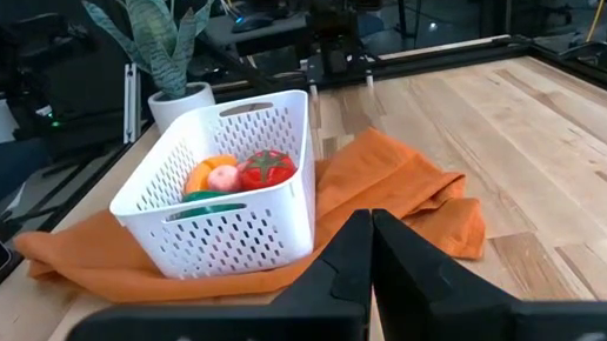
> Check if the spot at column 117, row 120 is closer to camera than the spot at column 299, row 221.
No
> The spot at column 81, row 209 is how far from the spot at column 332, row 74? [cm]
Roughly 47.0 centimetres
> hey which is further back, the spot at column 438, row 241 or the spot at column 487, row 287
The spot at column 438, row 241
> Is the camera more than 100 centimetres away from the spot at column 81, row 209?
No
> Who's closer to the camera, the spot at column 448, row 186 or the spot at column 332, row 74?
The spot at column 448, row 186
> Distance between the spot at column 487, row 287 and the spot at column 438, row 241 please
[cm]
Roughly 26.5 centimetres
